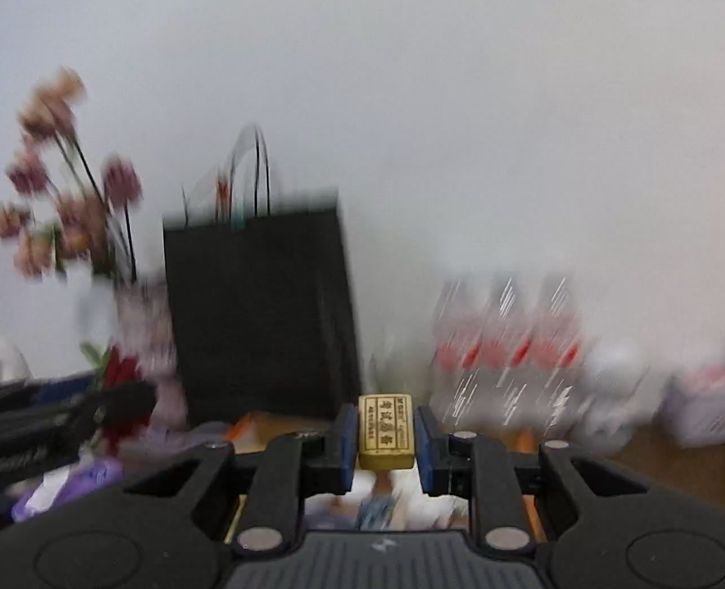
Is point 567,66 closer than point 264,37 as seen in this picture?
Yes

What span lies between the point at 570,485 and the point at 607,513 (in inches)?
0.48

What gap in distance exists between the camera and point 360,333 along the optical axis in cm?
60.1

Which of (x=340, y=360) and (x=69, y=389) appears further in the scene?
(x=340, y=360)

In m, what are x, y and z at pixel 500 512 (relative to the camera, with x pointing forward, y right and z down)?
(0.061, 0.023, 0.036)

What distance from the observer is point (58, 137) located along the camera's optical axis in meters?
0.387

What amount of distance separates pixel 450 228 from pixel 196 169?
0.412m

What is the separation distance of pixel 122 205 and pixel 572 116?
0.593 meters

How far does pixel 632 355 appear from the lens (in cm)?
43.2

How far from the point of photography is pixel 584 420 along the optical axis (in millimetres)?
479

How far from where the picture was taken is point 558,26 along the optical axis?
0.413 meters

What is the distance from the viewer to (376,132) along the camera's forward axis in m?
0.525

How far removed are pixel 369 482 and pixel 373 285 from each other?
264 mm

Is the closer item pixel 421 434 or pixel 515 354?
pixel 421 434

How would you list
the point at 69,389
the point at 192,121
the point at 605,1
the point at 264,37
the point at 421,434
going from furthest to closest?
1. the point at 192,121
2. the point at 264,37
3. the point at 605,1
4. the point at 69,389
5. the point at 421,434

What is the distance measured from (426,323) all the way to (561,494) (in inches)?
19.76

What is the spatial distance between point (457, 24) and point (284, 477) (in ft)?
1.833

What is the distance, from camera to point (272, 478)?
0.074m

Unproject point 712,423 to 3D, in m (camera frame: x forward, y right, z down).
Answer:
(0.385, 0.451, 0.162)

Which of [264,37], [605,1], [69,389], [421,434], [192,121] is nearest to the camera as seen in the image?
[421,434]

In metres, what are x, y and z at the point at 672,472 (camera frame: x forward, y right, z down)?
(0.360, 0.359, 0.204)

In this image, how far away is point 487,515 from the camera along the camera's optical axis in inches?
2.36

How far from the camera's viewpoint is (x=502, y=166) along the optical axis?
485 millimetres
